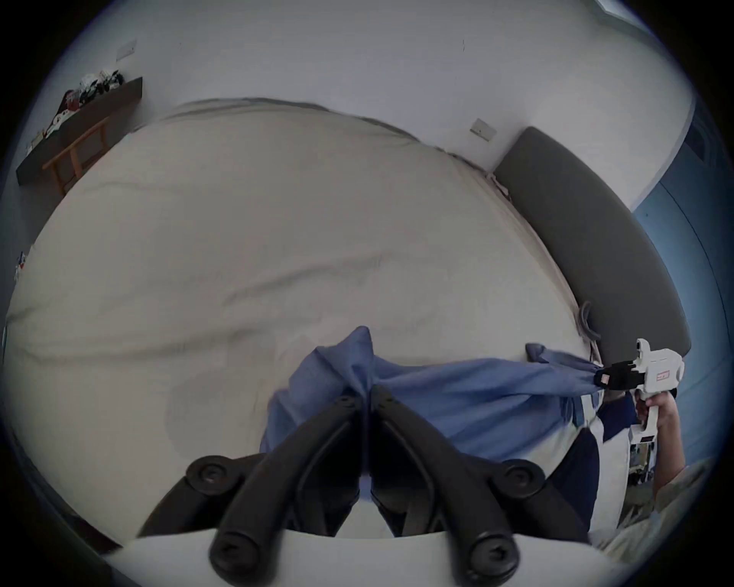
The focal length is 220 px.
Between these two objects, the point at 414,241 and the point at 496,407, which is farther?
the point at 414,241

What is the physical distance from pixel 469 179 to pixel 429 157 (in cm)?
22.2

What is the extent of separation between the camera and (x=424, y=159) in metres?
0.78

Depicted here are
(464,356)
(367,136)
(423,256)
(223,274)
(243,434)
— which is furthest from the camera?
(367,136)

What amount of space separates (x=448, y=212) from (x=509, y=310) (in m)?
0.31

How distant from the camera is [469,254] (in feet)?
1.59

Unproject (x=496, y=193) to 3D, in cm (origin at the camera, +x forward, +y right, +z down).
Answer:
(96.6, 70.3, -54.7)

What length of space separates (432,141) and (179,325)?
139.3cm

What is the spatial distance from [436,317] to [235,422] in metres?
0.31

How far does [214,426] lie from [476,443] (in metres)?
0.33

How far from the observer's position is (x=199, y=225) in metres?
0.27

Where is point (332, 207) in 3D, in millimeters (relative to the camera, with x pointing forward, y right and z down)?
(391, -67, -166)

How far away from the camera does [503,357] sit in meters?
0.35

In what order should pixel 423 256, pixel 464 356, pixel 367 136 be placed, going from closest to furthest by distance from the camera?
pixel 464 356 < pixel 423 256 < pixel 367 136

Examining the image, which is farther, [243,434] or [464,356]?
[464,356]

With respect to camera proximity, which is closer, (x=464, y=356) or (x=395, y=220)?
(x=464, y=356)

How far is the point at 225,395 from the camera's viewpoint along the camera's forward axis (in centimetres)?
17.8

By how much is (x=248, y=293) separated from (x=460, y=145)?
1.41 meters

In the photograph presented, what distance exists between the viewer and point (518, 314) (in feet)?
1.43

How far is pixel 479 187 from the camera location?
0.88 metres

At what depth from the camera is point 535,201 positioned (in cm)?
89.0

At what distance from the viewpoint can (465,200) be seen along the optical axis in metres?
0.68

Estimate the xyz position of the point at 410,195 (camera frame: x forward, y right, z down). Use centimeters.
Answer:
(53.5, 11.6, -26.4)
